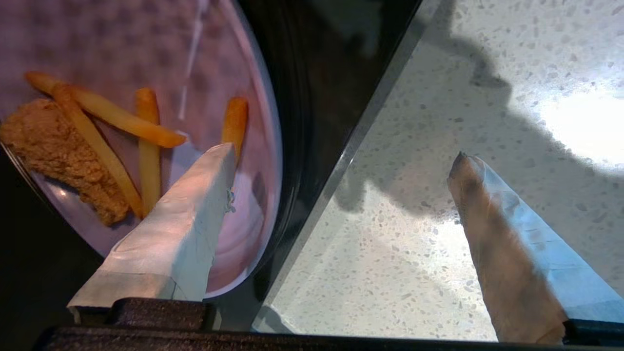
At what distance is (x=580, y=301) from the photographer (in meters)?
0.07

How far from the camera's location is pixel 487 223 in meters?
0.10

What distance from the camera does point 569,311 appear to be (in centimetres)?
6.6

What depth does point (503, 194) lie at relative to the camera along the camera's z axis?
0.327 feet

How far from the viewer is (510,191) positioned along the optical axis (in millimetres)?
101
